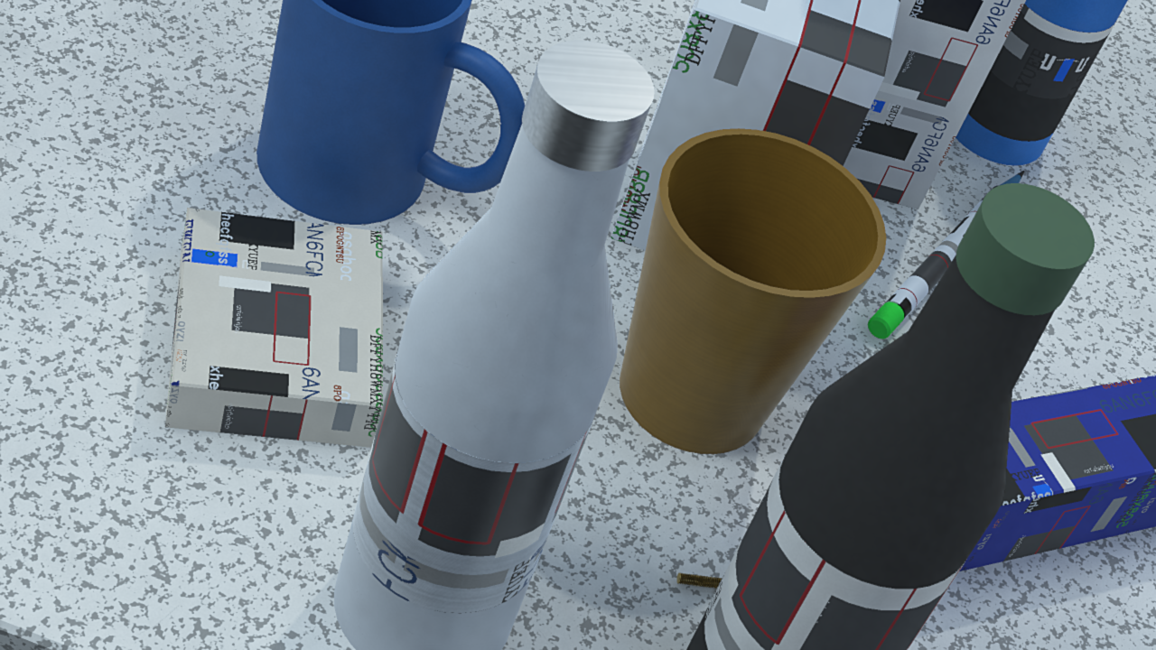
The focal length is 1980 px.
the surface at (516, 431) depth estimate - 54.3 cm
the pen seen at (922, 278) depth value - 80.9 cm
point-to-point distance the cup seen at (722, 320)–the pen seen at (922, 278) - 17.1 cm
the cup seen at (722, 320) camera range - 66.6 cm
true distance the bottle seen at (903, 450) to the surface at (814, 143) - 23.2 cm
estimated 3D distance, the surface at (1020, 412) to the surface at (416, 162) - 24.5 cm
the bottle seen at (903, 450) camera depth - 52.9 cm
